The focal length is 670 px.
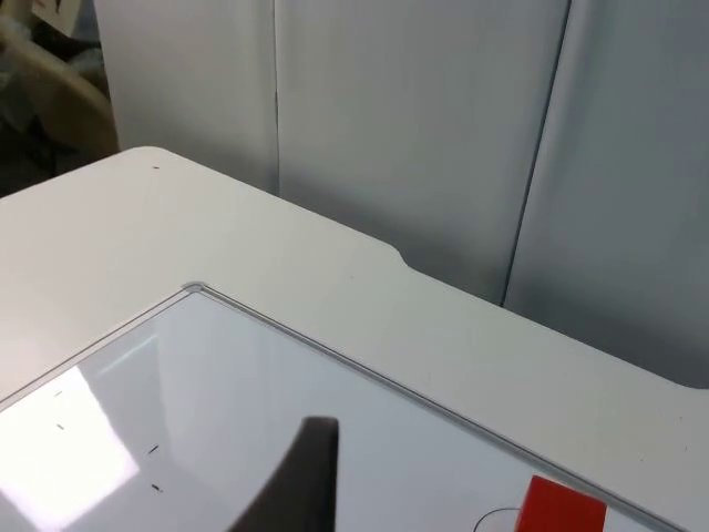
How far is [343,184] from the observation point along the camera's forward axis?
3.140ft

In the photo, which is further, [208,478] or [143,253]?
[143,253]

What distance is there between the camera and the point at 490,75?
0.74 meters

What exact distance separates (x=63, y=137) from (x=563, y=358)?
1.75 m

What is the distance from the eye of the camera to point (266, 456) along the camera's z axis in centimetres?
58.3

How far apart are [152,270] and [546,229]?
467mm

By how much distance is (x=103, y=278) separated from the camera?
0.79m

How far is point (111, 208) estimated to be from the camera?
92.6 cm

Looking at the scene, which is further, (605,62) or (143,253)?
(143,253)

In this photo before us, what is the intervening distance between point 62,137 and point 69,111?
0.403 ft

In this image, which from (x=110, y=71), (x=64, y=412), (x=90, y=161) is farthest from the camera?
(x=90, y=161)

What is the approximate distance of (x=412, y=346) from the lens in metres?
0.72

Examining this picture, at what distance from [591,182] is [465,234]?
0.588ft

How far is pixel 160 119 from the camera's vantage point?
1144 millimetres

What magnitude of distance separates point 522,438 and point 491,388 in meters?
0.07

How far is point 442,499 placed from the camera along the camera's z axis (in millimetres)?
558

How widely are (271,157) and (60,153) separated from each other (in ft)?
4.39

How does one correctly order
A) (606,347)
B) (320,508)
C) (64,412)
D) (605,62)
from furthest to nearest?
1. (606,347)
2. (605,62)
3. (64,412)
4. (320,508)

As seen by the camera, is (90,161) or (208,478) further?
(90,161)

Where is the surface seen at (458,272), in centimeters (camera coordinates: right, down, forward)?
(13.9, -1.8, 89.6)

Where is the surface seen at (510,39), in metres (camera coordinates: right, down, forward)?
(0.162, -0.256, 0.707)

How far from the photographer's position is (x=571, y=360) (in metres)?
0.72

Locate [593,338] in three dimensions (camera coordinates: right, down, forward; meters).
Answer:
(0.287, 0.063, 0.814)
